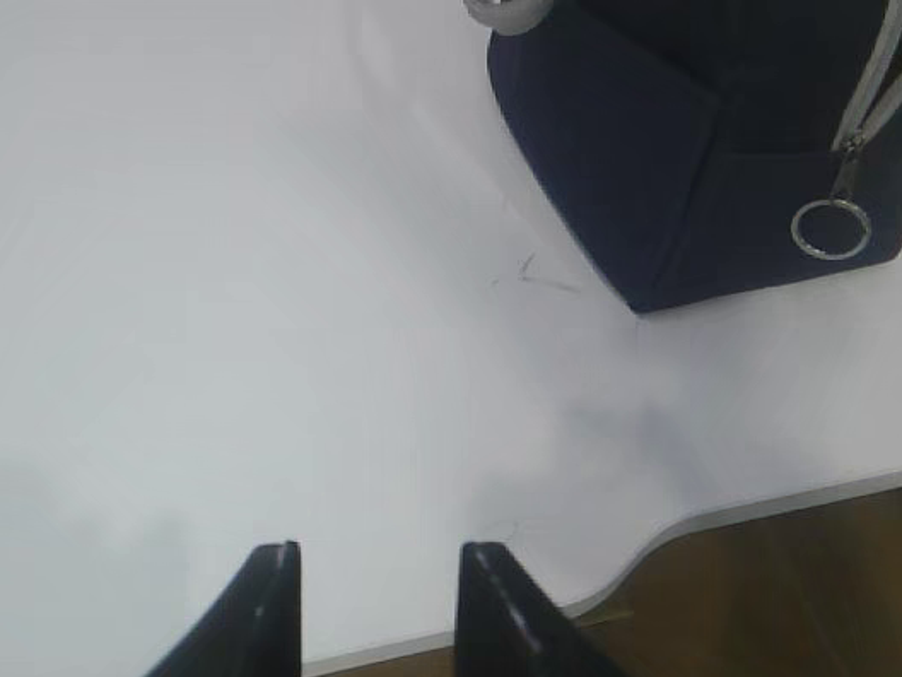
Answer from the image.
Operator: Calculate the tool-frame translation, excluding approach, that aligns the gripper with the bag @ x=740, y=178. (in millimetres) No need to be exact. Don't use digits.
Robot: one hundred sixty-seven millimetres to the right, twenty-four millimetres up
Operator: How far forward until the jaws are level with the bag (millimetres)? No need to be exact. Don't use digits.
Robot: two hundred ninety-three millimetres
